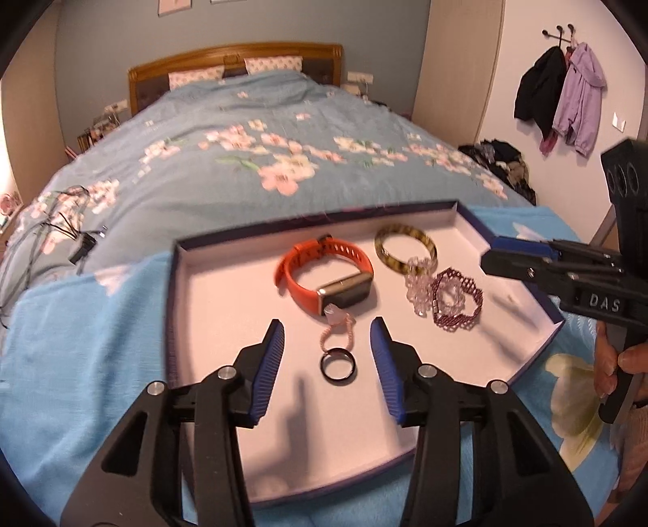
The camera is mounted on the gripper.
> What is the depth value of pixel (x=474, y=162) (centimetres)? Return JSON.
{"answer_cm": 75.4}
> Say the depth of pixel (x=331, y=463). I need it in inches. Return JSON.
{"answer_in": 4.1}
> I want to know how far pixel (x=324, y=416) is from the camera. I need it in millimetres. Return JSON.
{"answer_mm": 124}
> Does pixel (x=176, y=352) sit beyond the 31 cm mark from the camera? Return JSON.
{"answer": false}
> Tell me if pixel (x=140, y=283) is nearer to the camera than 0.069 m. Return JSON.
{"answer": false}
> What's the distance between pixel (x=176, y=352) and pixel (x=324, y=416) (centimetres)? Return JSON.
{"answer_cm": 9.7}
